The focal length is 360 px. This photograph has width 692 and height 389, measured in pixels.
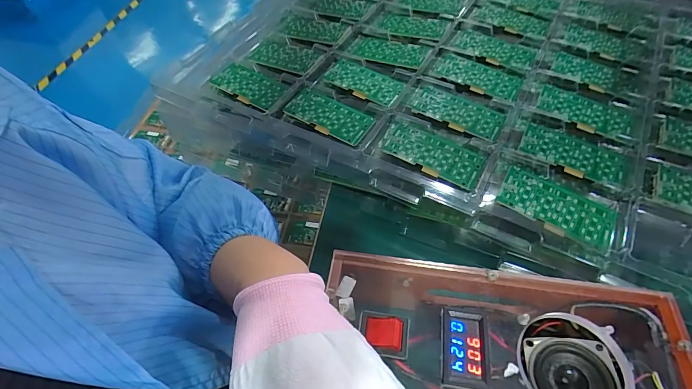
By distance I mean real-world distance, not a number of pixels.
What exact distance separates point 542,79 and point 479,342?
13.42 inches

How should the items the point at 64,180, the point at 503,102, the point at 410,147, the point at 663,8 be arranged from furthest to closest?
the point at 663,8, the point at 503,102, the point at 410,147, the point at 64,180

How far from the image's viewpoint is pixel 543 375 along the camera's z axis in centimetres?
23.6

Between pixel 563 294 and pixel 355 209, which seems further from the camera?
pixel 355 209

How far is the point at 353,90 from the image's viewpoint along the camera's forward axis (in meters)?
0.43

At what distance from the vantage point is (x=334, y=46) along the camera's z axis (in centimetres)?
46.3

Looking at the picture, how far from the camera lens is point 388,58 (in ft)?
1.54

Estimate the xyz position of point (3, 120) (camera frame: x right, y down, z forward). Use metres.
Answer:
(-0.156, -0.034, 0.163)

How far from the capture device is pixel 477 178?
1.136ft

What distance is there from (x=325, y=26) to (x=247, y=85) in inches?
6.00

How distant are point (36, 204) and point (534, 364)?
0.31m

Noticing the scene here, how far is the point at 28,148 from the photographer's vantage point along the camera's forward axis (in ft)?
0.56

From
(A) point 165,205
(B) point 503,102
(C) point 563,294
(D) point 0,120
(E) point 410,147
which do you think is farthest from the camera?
(B) point 503,102

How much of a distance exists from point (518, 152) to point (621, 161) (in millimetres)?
97

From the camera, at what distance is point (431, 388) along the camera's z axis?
262 mm

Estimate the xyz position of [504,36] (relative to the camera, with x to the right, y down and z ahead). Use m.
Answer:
(0.223, -0.223, 0.504)

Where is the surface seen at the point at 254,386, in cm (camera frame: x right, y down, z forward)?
(-4.5, 9.5, 17.6)

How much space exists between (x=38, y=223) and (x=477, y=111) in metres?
0.39

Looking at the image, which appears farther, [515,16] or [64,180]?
[515,16]

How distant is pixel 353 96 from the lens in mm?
430

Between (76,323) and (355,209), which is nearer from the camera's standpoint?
(76,323)

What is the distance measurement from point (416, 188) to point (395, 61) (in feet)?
0.68

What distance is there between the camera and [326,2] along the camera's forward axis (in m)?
0.55
